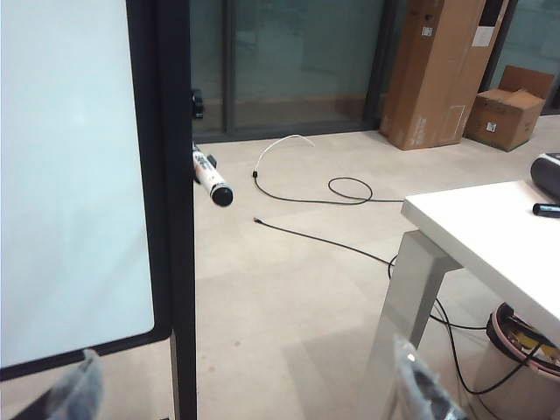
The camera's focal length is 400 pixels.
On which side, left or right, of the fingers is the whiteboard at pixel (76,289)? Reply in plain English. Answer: The answer is left.
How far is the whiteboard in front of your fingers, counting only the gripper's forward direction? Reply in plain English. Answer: Roughly 0.181m ahead of the tips.
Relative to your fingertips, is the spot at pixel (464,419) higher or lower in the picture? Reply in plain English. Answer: In the picture, the spot at pixel (464,419) appears lower than the fingertips.
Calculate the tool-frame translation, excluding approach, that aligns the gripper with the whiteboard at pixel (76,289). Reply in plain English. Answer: You'd move 0.167m to the left and 0.147m down.
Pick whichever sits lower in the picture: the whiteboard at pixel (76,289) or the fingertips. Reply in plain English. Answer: In the picture, the fingertips appear lower than the whiteboard at pixel (76,289).
